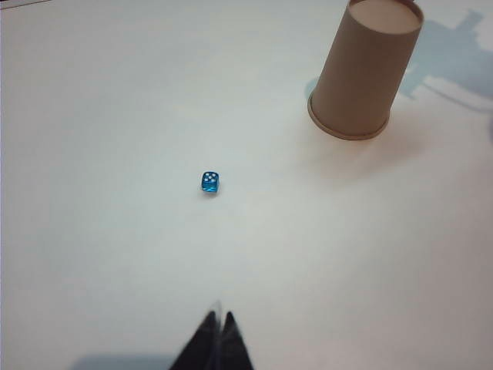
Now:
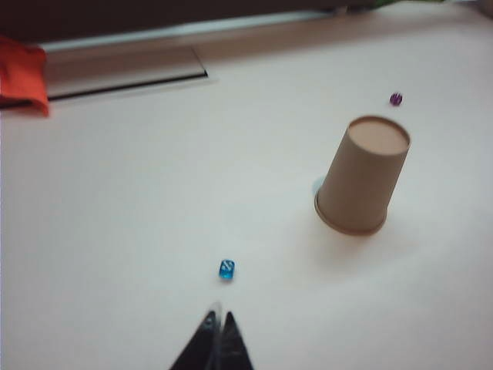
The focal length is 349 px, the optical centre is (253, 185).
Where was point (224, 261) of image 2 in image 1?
[206, 173]
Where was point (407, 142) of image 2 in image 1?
[419, 19]
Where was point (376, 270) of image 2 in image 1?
[377, 175]
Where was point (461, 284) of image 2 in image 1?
[470, 186]
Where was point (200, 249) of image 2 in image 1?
[180, 163]
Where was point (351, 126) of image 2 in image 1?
[352, 4]
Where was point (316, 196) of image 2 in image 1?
[310, 100]
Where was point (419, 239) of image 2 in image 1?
[424, 141]
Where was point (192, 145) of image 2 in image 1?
[163, 48]
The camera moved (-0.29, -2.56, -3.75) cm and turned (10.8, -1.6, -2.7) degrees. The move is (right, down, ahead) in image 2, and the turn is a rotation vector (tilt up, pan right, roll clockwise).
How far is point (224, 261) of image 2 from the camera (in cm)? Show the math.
Match in image 1: (206, 173)
Lens distortion: small
With the camera's turn undone = (206, 173) rotated by (-10.8, 1.6, 2.7) degrees = (215, 237)
Shift in y = 237 - 261 = -24 px
Pixels from centre = 237 - 185 = 52 px
Depth = (focal length × move down - pixels from centre × move ahead) / shift = (349 × (-2.56) - 52 × (-3.75)) / (-24) = (-893.44 - (-195)) / (-24) = -698.44 / (-24) = 29.1 cm
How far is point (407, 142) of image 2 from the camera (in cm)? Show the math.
Match in image 1: (419, 19)
Lens distortion: small
With the camera's turn undone = (419, 19) rotated by (-10.8, 1.6, 2.7) degrees = (426, 100)
Shift in y = 100 - 142 = -42 px
Pixels from centre = 100 - 185 = -85 px
Depth = (focal length × move down - pixels from centre × move ahead) / shift = (349 × (-2.56) - (-85) × (-3.75)) / (-42) = (-893.44 - 318.75) / (-42) = -1212.19 / (-42) = 28.9 cm
